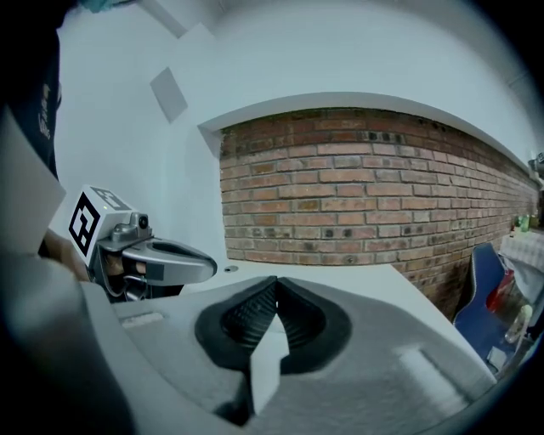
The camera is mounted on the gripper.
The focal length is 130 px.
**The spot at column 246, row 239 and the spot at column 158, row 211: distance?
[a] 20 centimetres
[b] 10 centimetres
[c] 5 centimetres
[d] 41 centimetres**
d

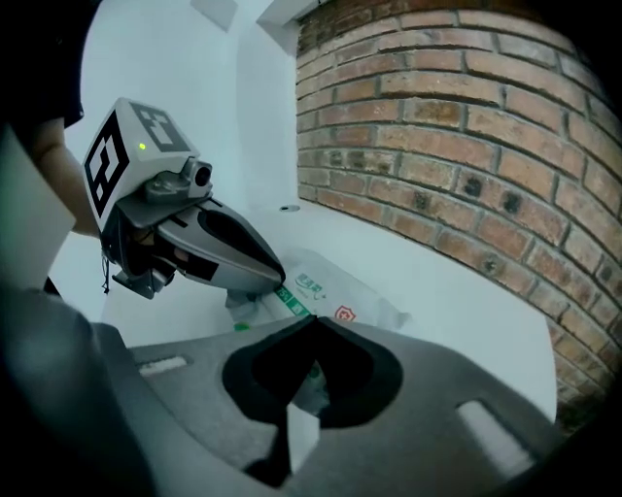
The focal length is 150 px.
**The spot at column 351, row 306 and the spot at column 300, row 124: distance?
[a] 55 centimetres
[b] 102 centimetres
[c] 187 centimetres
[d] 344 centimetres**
a

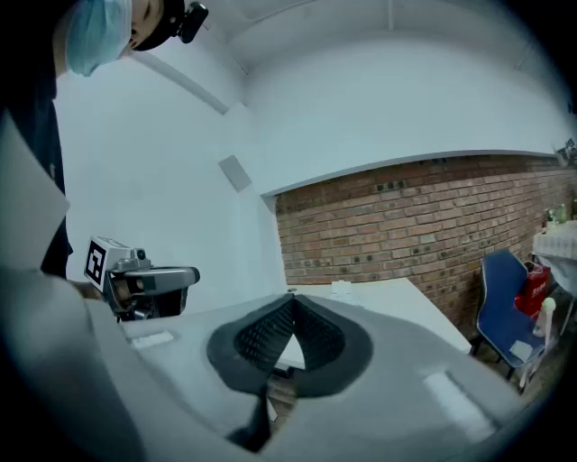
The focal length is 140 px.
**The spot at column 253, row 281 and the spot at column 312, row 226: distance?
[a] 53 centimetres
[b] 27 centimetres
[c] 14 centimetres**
a

